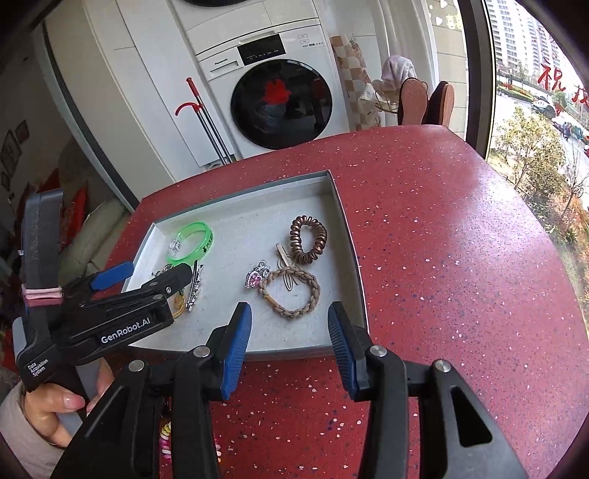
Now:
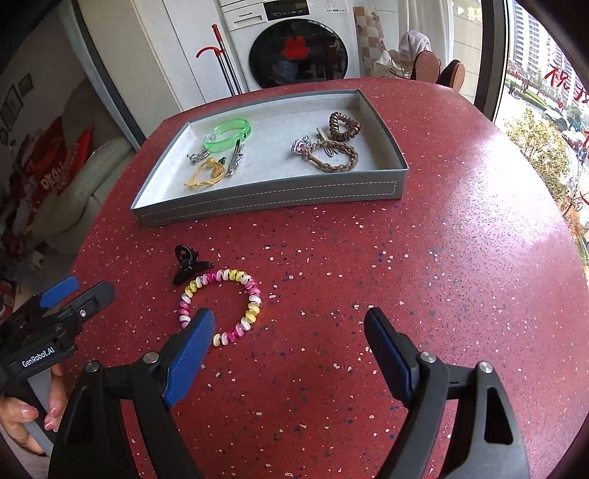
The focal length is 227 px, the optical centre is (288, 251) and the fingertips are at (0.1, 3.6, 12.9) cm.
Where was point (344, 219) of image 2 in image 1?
[297, 381]
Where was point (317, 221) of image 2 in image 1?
[269, 382]
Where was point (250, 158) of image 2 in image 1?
[208, 286]
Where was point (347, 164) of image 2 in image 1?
[305, 307]
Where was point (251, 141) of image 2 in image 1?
[212, 257]
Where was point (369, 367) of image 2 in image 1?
out of view
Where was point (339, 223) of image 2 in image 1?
[291, 386]
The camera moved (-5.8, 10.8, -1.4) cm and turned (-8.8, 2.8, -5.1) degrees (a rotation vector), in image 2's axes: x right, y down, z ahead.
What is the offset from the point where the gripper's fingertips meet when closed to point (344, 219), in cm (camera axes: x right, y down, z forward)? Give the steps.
Same point in image 1: (297, 381)
Lens distortion: too large to triangulate
Estimated depth ≈ 19.3 cm
Right of the camera ≈ 4.9 cm
Down from the camera ≈ -2.8 cm
Offset = (right, down, depth) - fingertips = (4.9, -2.8, 19.3) - (0.1, 3.6, 12.9) = (4.8, -6.4, 6.4) cm
Between the fingers? no
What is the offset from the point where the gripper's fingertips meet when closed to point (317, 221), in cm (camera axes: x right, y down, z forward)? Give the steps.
Same point in image 1: (269, 382)
Lens distortion: too large to triangulate
Estimated depth ≈ 19.7 cm
Right of the camera = (x - centre x) × depth / focal length = (317 - 288) × 19.7 / 227 = 2.5 cm
Down from the camera = (y - centre y) × depth / focal length = (221 - 251) × 19.7 / 227 = -2.6 cm
Offset = (right, down, depth) - fingertips = (2.5, -2.6, 19.7) - (0.1, 3.6, 12.9) = (2.4, -6.2, 6.8) cm
Between the fingers? no
